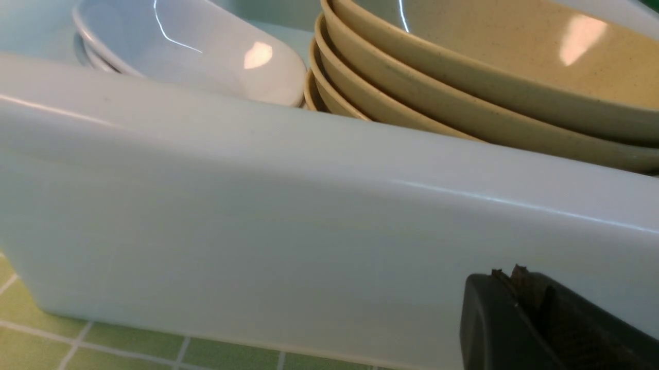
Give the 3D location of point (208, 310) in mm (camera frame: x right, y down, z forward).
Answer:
(-54, 53, 206)

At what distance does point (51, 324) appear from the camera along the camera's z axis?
0.739 ft

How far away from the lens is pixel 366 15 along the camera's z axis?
0.694 ft

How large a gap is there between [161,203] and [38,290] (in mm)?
105

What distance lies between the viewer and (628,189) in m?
0.15

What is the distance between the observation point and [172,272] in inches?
7.26

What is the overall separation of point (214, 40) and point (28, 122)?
201 mm

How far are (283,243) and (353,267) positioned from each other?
0.03m

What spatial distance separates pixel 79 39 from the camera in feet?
0.80

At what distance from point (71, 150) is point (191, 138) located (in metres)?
0.04

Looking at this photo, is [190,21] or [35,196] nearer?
[35,196]

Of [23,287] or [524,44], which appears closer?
[23,287]

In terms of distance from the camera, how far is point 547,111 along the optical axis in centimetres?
19.4

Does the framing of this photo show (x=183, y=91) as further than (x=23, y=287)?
No

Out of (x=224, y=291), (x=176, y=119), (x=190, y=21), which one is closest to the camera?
(x=176, y=119)

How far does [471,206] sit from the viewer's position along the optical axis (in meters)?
0.14

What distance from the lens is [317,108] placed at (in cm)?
26.2

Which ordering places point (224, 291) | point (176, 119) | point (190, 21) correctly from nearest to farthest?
1. point (176, 119)
2. point (224, 291)
3. point (190, 21)

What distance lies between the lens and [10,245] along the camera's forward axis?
0.600 feet

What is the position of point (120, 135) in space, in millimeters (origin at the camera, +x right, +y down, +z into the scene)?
(-60, -16, 132)

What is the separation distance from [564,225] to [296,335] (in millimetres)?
128

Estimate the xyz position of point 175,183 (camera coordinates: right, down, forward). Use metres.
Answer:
(-0.048, -0.002, 0.143)
